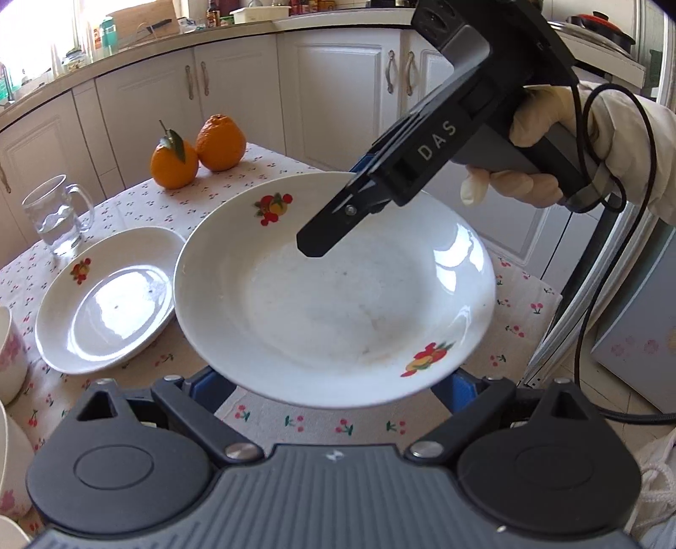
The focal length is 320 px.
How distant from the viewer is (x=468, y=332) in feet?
0.441

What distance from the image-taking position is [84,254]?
26.9cm

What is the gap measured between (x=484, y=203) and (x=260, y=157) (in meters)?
0.669

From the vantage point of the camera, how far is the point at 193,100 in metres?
0.961

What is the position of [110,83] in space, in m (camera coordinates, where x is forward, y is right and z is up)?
(0.691, -0.752, 0.672)

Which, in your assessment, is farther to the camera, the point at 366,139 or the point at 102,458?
the point at 366,139

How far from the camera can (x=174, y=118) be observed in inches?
37.47

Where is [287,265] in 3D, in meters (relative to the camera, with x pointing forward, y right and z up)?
(0.200, -0.030, 0.012)

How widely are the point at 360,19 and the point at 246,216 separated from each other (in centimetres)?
90.7

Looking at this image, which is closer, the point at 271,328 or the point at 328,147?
the point at 271,328

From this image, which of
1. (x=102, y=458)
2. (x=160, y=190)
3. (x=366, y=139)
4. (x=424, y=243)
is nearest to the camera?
(x=102, y=458)

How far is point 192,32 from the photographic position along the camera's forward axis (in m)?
0.751

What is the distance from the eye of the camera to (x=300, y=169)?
17.76 inches

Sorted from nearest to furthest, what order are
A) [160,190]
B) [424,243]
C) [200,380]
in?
[200,380], [424,243], [160,190]

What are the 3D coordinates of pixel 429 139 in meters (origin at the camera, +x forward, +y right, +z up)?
(0.110, 0.037, 0.056)

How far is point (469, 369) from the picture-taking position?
20.8cm

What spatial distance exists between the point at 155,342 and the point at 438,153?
245 millimetres

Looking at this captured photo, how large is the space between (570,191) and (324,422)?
22.2 centimetres

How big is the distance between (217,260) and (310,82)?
1163 mm

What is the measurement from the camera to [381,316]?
0.569 ft

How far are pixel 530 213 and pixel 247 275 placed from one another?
837 millimetres

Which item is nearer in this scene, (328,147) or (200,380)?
(200,380)

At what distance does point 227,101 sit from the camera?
1060 millimetres
